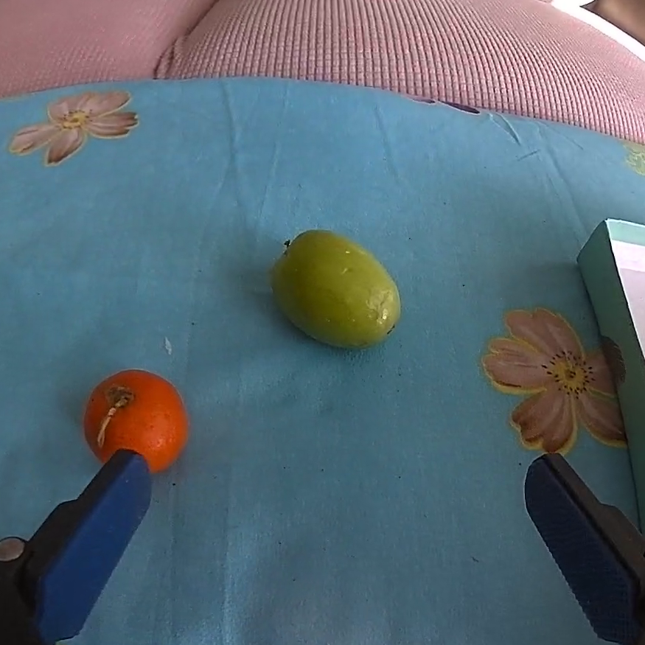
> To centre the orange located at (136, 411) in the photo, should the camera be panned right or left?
Left
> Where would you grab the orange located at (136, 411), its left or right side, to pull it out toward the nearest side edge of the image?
Left
